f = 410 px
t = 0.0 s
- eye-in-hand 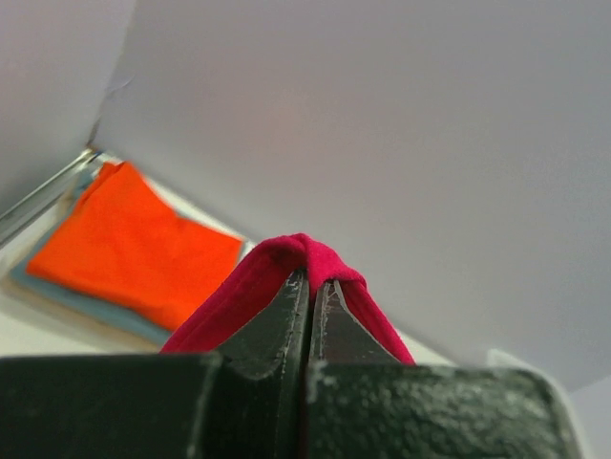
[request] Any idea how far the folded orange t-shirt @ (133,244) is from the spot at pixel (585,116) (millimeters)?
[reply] about 655 millimetres
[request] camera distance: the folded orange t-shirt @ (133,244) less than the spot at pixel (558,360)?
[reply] yes
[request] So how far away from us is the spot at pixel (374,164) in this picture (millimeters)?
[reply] about 683 millimetres
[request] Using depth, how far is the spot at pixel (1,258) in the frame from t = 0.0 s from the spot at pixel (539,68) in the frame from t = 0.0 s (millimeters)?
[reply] about 772 millimetres
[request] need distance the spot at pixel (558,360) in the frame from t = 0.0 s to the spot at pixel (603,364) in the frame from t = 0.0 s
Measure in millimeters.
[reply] about 96 millimetres
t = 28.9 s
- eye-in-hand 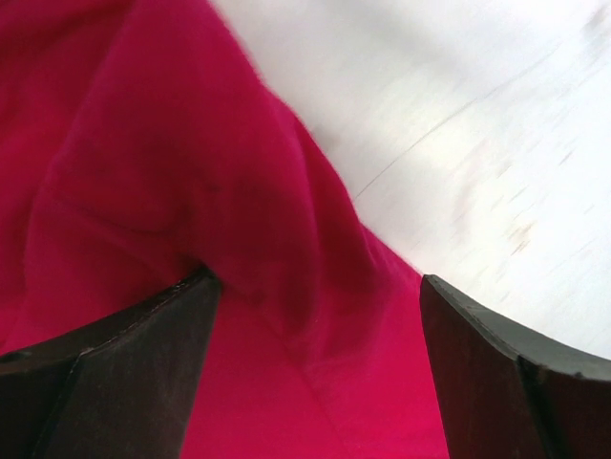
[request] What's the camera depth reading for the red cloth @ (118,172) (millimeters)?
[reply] about 123 millimetres
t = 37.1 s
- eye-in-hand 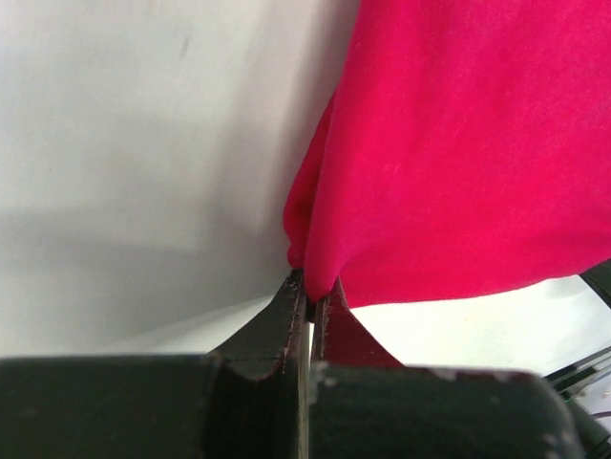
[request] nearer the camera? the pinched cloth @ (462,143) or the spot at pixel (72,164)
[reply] the spot at pixel (72,164)
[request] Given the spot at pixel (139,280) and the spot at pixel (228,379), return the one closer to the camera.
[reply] the spot at pixel (228,379)
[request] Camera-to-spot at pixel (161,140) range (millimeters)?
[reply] about 104 millimetres
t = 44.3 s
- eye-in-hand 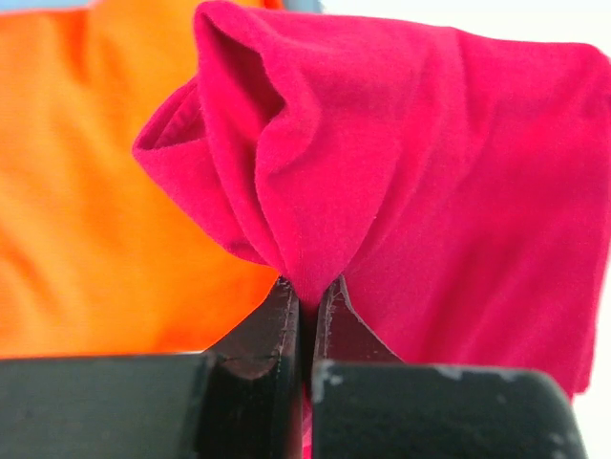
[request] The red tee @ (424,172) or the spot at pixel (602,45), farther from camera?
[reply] the spot at pixel (602,45)
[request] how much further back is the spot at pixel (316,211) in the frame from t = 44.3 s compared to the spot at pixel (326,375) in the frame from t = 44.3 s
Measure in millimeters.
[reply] about 82 millimetres
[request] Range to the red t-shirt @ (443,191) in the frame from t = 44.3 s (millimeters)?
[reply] about 167 millimetres
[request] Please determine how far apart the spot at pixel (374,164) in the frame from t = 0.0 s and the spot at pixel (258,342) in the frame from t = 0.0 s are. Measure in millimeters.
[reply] about 626 millimetres
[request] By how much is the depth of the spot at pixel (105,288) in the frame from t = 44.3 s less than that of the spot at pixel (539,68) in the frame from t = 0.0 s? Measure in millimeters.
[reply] 313 millimetres
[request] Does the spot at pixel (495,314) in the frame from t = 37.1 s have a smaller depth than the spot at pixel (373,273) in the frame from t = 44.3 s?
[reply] no
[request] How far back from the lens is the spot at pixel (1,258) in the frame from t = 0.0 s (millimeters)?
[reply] about 578 millimetres
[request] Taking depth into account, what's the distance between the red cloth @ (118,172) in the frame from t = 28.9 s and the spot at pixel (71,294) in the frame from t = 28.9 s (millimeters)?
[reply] about 43 millimetres
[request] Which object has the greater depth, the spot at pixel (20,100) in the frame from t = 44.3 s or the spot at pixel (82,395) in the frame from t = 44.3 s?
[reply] the spot at pixel (20,100) in the frame from t = 44.3 s
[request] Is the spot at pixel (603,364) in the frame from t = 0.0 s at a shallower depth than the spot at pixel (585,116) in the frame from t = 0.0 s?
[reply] no
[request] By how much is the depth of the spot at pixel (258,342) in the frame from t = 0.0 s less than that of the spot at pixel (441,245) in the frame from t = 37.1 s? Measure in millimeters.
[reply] 95 millimetres
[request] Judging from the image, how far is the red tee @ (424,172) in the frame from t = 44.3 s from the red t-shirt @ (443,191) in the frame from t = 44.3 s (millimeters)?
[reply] about 16 millimetres
